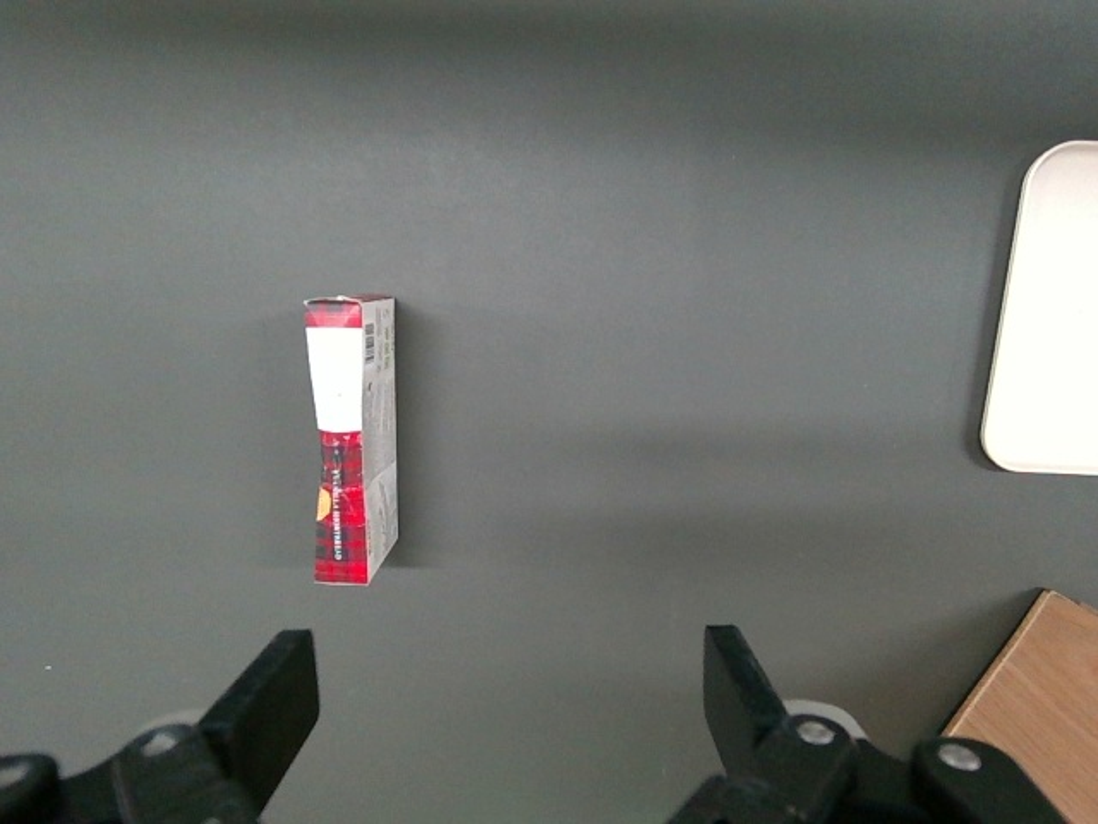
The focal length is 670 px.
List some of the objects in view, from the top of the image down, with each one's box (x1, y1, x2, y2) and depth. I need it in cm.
- white tray: [981, 141, 1098, 474]; 53.9 cm
- red and white box: [305, 294, 398, 585]; 42.7 cm
- brown wooden block: [944, 591, 1098, 824]; 53.6 cm

